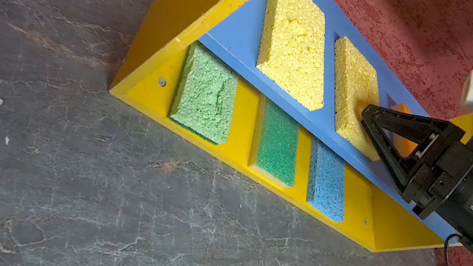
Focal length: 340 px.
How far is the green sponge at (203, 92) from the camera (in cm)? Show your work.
Real size ~ 7.2 cm
Edges: (177, 85), (234, 101)
Size in the image = sqrt((234 - 177)**2 + (101 - 85)**2) = 59 px
Depth = focal length * real size / size in the image = 340 * 7.2 / 59 = 41.5 cm
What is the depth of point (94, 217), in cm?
29.4
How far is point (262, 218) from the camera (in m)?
0.438
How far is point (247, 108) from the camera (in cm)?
46.5
